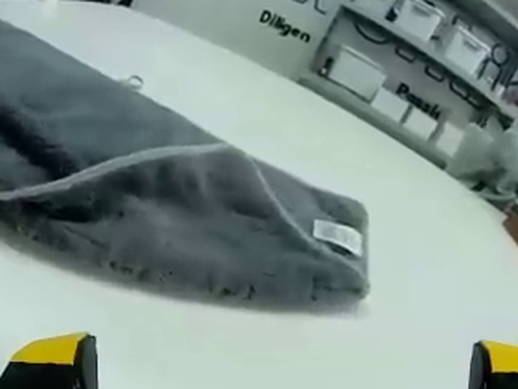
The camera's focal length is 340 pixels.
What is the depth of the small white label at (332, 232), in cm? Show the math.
Actual size ~ 5.2 cm
Endpoints: (314, 224), (362, 246)
Size in the image = sqrt((362 - 314)**2 + (246 - 224)**2) = 53 px
Depth = focal length * actual size / size in the image = 340 * 5.2 / 53 = 33.4 cm
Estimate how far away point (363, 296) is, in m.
0.256
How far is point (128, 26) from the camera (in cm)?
78.1
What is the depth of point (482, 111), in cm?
245.6
